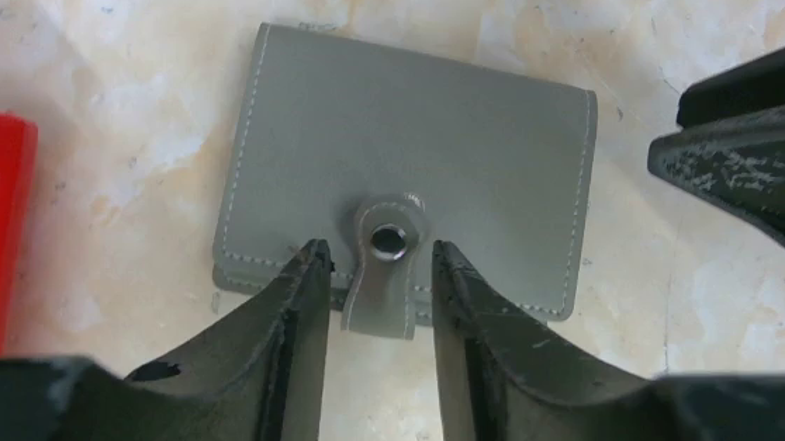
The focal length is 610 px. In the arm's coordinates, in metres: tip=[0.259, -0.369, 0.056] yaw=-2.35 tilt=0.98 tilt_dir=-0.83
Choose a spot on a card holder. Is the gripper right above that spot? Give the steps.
Card holder: at (407, 143)
Going straight down, the gripper lands at: (370, 254)
Gap right in the picture: about 0.009 m
Gap up in the picture: about 0.032 m
Picture right, in the arm's axes = (cos(yaw), sin(yaw)) = (cos(-2.35), sin(-2.35)) = (-0.703, -0.711)
Picture up, in the arm's axes = (-sin(yaw), cos(yaw)) = (0.711, -0.703)
Move = gap right * picture right + gap up * picture up = 0.009 * (-0.703, -0.711) + 0.032 * (0.711, -0.703) = (0.016, -0.029) m
Goal = tip + move = (0.259, -0.369) + (0.016, -0.029) = (0.275, -0.398) m
Length of the move = sqrt(0.016^2 + (-0.029)^2) = 0.033 m
Lined up (within 0.02 m)? 0.033 >= 0.02, so no
